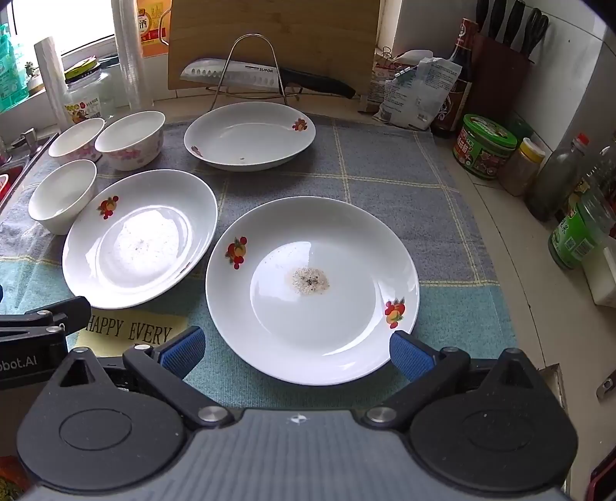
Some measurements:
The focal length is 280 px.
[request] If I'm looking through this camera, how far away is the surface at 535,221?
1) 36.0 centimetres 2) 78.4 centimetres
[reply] 1
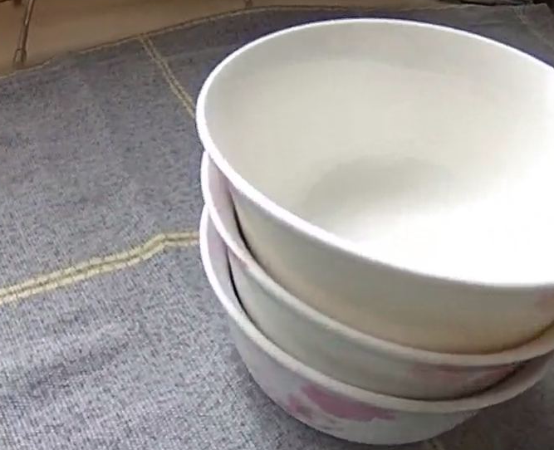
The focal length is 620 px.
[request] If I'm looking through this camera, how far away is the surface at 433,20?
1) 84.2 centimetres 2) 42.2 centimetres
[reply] 2
